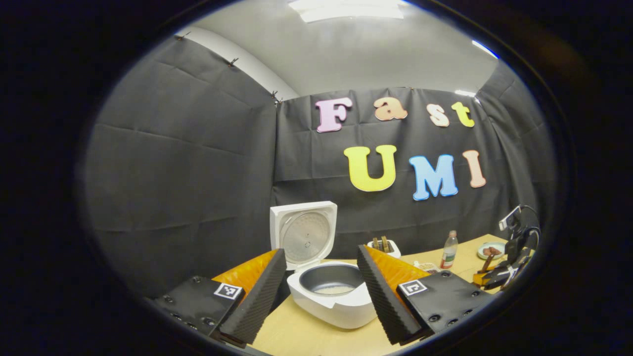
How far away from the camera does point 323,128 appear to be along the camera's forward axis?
1.15 meters

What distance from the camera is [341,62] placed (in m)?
1.86

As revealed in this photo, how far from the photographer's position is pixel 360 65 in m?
1.87

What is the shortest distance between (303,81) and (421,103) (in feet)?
7.83

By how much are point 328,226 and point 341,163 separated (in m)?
0.58

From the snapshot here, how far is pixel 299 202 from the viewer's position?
108.0 cm

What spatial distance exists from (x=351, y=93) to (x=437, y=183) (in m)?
1.06

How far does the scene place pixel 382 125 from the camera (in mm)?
1010

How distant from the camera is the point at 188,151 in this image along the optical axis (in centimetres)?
54.4

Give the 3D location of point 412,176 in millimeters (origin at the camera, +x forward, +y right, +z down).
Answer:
(907, 615, -31)

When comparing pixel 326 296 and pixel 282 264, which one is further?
pixel 326 296

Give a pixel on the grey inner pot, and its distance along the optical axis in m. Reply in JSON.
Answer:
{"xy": [330, 280], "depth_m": 0.538}

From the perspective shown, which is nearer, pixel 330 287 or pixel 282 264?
pixel 282 264

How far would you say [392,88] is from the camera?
103.7 centimetres

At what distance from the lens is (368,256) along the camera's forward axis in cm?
11.6

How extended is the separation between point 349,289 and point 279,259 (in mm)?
562

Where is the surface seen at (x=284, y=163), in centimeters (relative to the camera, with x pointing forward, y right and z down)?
(117.1, -26.1, -14.7)

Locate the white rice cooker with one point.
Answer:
(331,306)

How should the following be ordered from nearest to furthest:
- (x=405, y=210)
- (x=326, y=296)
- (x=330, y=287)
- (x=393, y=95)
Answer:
(x=326, y=296) < (x=330, y=287) < (x=405, y=210) < (x=393, y=95)
